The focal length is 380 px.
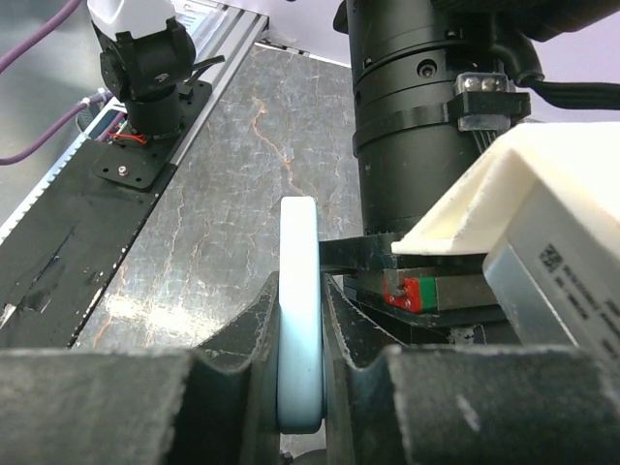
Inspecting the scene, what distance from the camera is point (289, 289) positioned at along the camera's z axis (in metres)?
0.109

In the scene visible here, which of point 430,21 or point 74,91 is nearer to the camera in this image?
point 430,21

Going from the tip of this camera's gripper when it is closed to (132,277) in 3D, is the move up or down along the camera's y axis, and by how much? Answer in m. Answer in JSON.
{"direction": "down", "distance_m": 0.024}

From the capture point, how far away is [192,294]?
37.9 cm

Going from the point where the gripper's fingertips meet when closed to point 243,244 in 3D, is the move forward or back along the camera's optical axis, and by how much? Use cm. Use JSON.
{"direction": "forward", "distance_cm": 26.6}

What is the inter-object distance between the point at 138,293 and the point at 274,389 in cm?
32.7

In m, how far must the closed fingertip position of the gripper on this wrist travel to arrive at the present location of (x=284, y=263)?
0.040

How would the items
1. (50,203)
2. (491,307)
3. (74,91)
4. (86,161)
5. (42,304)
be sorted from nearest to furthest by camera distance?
(491,307) < (42,304) < (50,203) < (86,161) < (74,91)

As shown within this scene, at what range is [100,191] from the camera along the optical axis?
0.423m

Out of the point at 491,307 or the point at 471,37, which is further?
the point at 471,37

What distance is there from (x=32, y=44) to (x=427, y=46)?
369 millimetres

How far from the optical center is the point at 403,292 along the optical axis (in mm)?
92

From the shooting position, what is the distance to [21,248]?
376 millimetres

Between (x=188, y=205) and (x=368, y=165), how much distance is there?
0.341 m

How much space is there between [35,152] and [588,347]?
1.786ft

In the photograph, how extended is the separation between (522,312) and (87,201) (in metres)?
0.452

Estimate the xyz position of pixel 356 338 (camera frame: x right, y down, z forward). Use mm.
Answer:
(11, 24, 87)

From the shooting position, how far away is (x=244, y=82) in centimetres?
55.7

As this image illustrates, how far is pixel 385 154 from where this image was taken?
12.3 cm

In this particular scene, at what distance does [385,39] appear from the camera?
0.122m

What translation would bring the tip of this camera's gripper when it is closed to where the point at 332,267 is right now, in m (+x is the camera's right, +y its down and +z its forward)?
(0.012, -0.006, 0.016)

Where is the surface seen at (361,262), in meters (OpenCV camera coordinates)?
(0.017, 0.009, 0.118)

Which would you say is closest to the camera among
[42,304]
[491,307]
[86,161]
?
[491,307]

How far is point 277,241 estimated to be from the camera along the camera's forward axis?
0.423m

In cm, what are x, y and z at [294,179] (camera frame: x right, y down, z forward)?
(-1.7, -6.7, 47.3)

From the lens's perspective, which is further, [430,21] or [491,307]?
[430,21]

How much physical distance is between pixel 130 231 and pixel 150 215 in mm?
28
